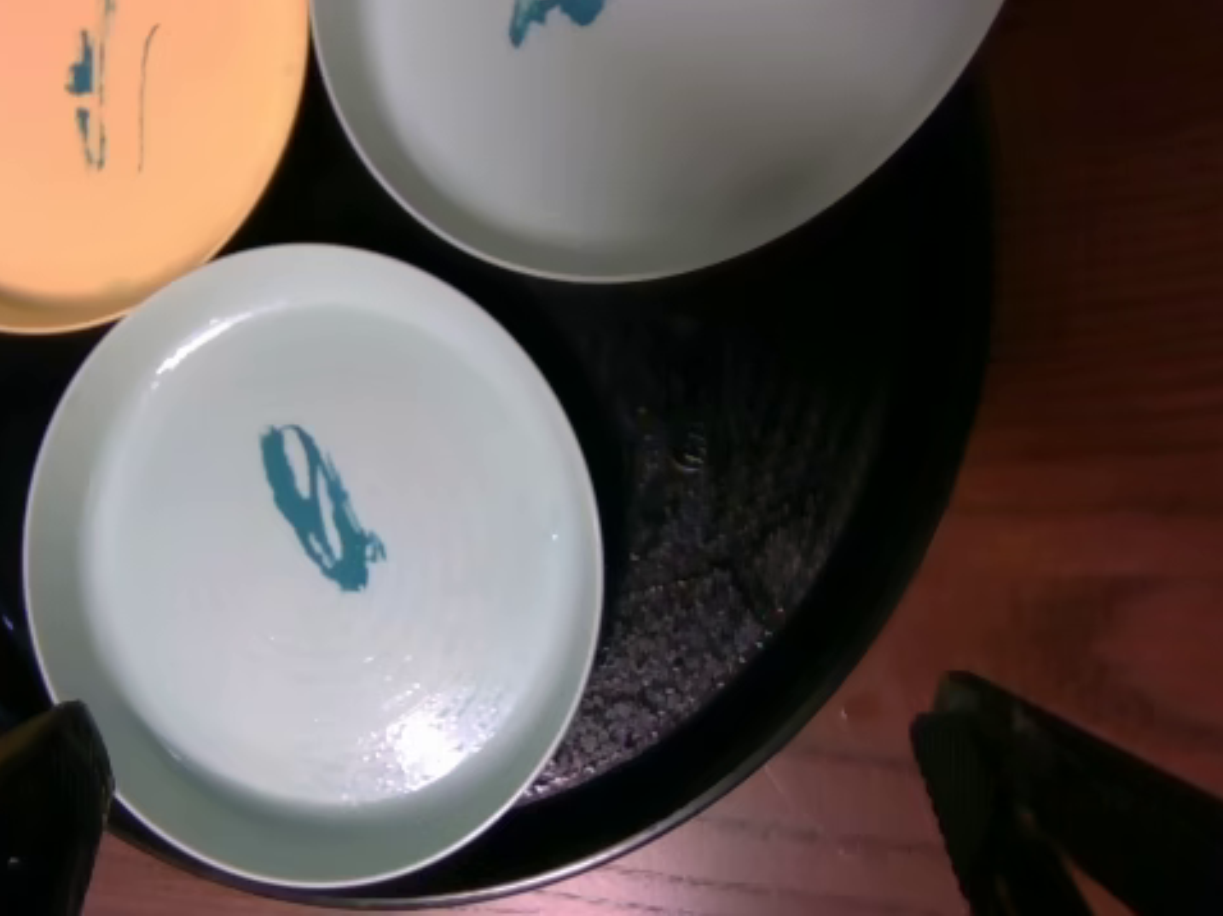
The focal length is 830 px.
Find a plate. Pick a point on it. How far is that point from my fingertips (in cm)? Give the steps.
Where the fingertips would meet: pixel (490, 757), depth ≈ 9.5 cm
Plate: pixel (313, 536), depth ≈ 26.3 cm
Ahead = object depth - fingertip depth = 26.3 - 9.5 = 16.8 cm
Right of the fingertips ≈ -5.6 cm
Down from the fingertips ≈ -0.8 cm
Total distance = √(ahead² + right² + down²) = √(16.8² + (-5.6)² + (-0.8)²) = 17.7 cm
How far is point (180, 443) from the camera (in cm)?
27.7
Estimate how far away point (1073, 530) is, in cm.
21.1
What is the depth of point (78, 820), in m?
0.090
